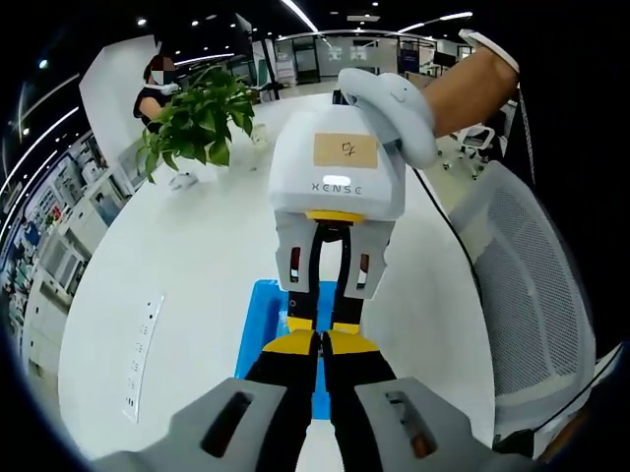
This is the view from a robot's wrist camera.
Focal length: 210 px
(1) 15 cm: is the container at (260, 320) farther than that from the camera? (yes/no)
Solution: Yes.
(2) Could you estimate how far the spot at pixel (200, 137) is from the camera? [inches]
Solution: Approximately 16.6 in.
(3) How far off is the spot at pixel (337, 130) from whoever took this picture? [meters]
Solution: 0.077 m from the camera.
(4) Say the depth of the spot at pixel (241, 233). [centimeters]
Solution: About 40.8 cm.
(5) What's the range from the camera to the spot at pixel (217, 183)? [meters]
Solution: 0.568 m.
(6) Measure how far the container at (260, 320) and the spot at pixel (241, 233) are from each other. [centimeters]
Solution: Close to 20.9 cm.
